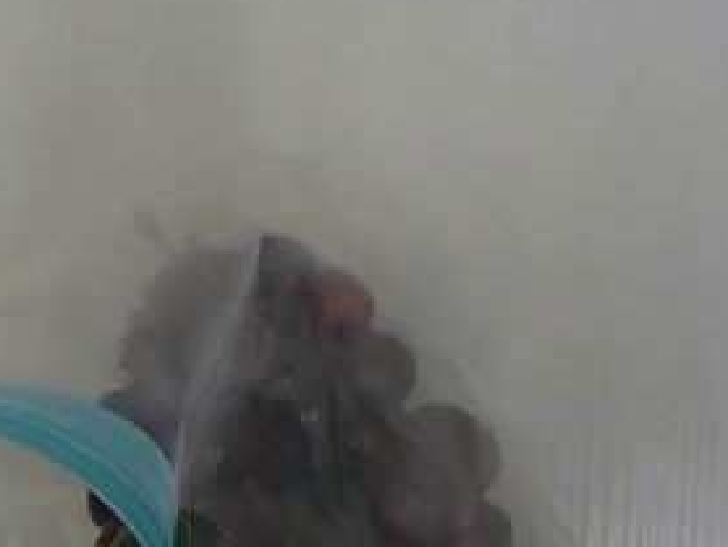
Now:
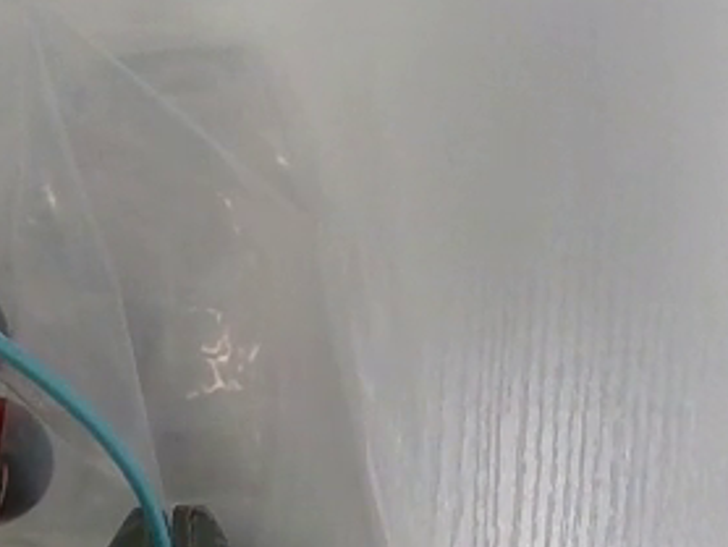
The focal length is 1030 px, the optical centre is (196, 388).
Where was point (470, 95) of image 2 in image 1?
[622, 298]
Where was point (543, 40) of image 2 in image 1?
[683, 255]
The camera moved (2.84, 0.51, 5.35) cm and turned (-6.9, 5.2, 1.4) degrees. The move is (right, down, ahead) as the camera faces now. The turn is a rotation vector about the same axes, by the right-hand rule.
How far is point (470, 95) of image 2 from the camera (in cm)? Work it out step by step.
Same point in image 1: (622, 298)
Lens distortion: small
Corrected for the turn = (622, 298) rotated by (6.9, -5.2, -1.4) degrees = (519, 167)
Shift in y = 167 - 95 = 72 px
Pixels from centre = 167 - 388 = -221 px
Depth = (focal length * move down - pixels from centre * move ahead) / shift = (1030 * 0.51 - (-221) * 5.35) / 72 = (525.3 - (-1182.35)) / 72 = 1707.65 / 72 = 23.7 cm
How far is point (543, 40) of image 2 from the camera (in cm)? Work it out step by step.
Same point in image 1: (683, 255)
Lens distortion: small
Corrected for the turn = (683, 255) rotated by (6.9, -5.2, -1.4) degrees = (578, 123)
Shift in y = 123 - 40 = 83 px
Pixels from centre = 123 - 388 = -265 px
Depth = (focal length * move down - pixels from centre * move ahead) / shift = (1030 * 0.51 - (-265) * 5.35) / 83 = (525.3 - (-1417.75)) / 83 = 1943.05 / 83 = 23.4 cm
